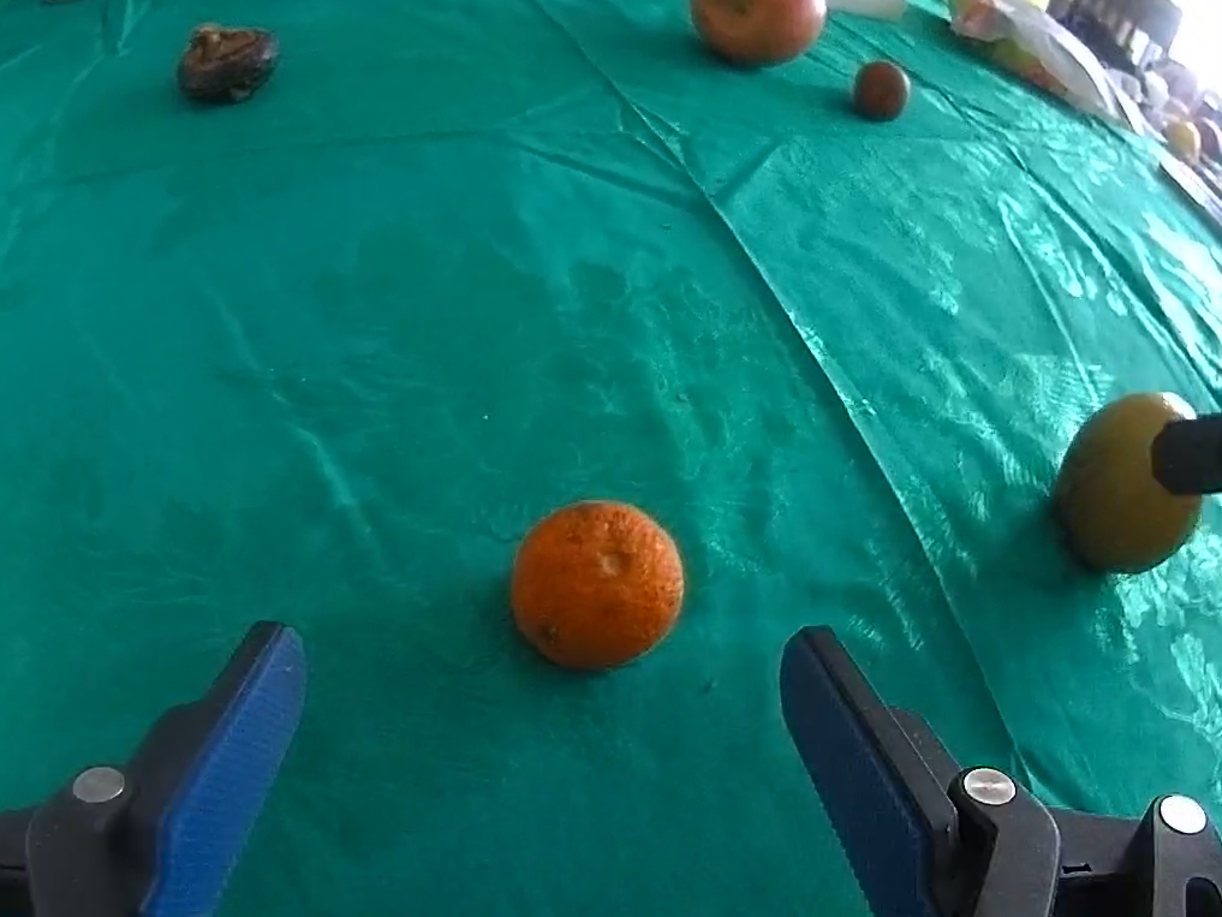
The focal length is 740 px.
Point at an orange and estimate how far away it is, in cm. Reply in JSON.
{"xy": [597, 585], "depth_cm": 12.7}
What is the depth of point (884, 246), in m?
0.249
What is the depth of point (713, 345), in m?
0.201
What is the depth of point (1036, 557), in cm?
17.0
